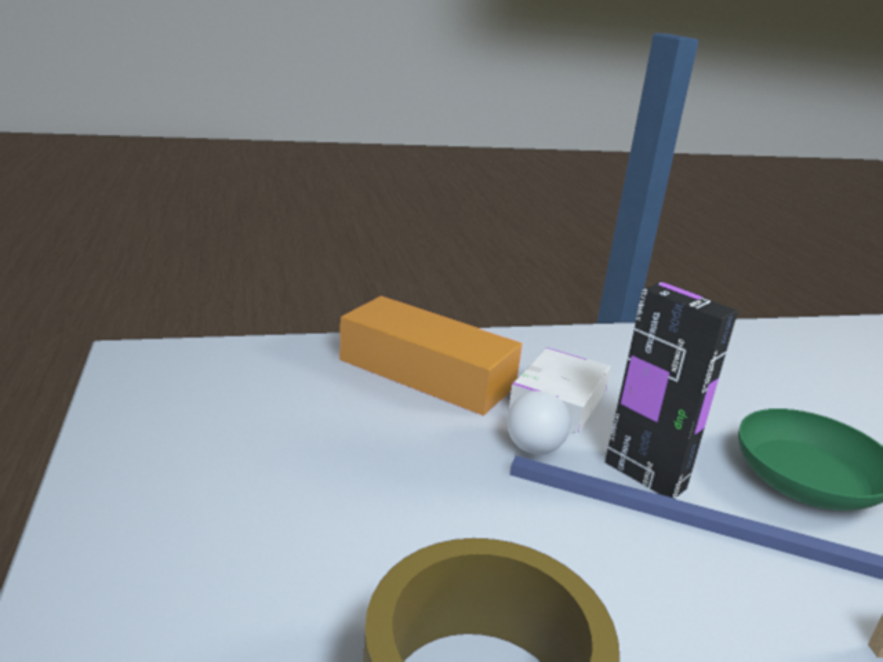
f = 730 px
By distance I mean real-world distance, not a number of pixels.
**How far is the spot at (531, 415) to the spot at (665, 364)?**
3.3 inches

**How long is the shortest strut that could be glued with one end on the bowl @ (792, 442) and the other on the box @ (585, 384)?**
3.7 inches

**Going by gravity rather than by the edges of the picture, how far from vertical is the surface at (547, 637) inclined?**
0°

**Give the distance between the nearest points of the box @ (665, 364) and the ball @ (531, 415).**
1.0 inches

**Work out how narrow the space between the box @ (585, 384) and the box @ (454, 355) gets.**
0.3 inches

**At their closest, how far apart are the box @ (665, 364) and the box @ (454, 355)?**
3.4 inches

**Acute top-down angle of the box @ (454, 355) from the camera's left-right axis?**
31°

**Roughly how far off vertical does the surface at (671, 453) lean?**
0°

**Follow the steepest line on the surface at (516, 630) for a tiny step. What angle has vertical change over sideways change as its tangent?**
90°

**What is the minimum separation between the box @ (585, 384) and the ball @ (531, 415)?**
0.5 inches

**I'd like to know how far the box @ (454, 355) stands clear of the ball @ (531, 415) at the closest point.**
1.0 inches

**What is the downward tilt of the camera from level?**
26°

